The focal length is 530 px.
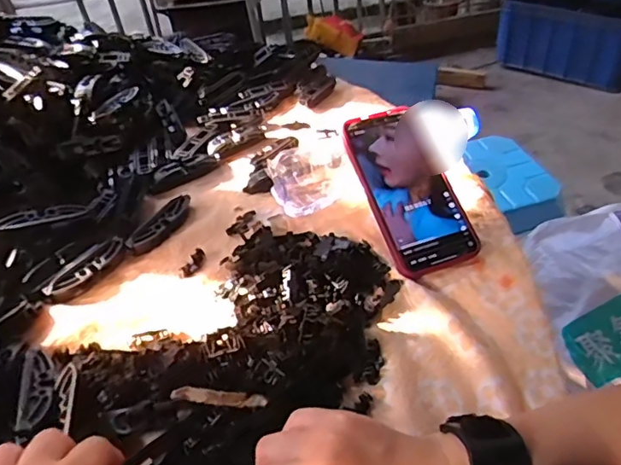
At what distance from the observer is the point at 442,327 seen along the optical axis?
392 millimetres

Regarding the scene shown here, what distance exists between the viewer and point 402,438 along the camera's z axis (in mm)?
286

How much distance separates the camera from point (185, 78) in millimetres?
677

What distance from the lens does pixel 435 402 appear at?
353mm

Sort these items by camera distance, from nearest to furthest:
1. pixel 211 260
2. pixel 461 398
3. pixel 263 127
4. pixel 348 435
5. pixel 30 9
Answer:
pixel 348 435 → pixel 461 398 → pixel 211 260 → pixel 263 127 → pixel 30 9

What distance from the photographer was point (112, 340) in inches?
16.40

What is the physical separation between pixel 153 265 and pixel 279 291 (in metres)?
0.13

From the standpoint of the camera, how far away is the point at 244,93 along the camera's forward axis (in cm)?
68.0

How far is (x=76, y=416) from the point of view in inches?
14.03

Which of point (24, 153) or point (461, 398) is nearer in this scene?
point (461, 398)

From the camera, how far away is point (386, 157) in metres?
0.48

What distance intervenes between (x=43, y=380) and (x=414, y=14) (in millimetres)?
2673

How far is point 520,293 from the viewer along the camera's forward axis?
1.362 feet

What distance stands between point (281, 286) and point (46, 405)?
0.561 ft

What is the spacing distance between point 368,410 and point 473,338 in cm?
9.4

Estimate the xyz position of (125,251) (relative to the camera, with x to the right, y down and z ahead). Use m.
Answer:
(-0.162, 0.016, 0.487)

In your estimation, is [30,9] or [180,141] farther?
[30,9]

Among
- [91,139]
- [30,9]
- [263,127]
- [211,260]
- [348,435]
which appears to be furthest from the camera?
[30,9]

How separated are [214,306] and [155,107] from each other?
313 mm

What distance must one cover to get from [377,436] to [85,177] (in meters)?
0.40

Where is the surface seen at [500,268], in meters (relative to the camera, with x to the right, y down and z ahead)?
(0.163, 0.031, 0.440)

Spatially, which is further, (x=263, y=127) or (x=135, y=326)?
(x=263, y=127)

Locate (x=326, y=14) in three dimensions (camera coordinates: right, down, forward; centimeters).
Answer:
(8.6, -108.5, 261.7)
